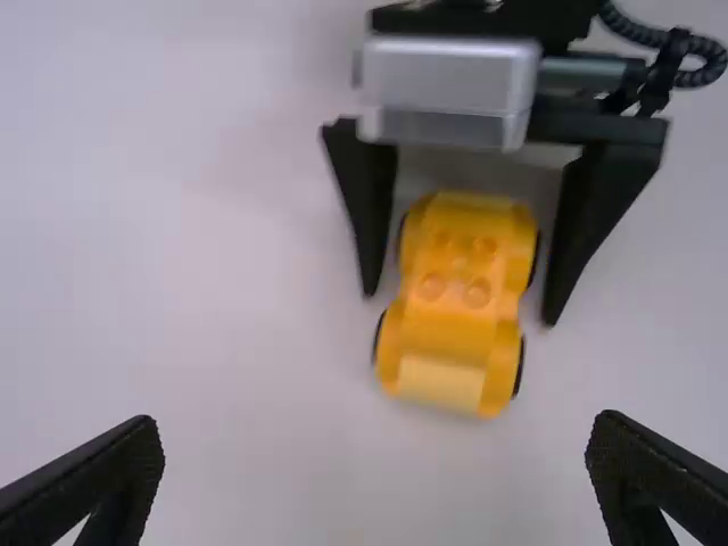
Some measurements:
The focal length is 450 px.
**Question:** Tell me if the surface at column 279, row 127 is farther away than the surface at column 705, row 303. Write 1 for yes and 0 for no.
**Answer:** 1

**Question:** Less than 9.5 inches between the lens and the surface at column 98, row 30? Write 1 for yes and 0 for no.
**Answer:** 0

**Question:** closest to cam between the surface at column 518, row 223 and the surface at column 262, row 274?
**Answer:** the surface at column 518, row 223

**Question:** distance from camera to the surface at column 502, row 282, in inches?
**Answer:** 6.8 inches

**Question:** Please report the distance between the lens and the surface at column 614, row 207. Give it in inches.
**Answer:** 6.2 inches

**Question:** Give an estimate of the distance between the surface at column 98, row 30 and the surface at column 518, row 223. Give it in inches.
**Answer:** 12.7 inches

